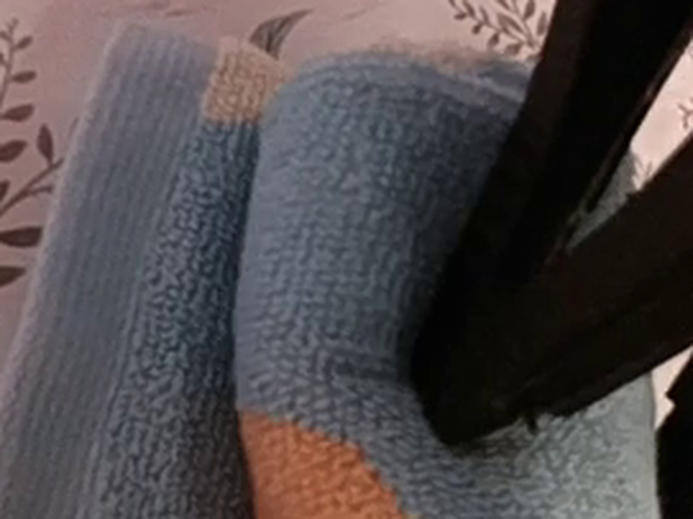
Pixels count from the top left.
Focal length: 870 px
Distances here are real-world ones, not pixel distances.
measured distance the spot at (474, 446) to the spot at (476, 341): 1 centimeter
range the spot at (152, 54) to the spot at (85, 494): 6 centimeters
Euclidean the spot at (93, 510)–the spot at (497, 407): 5 centimeters
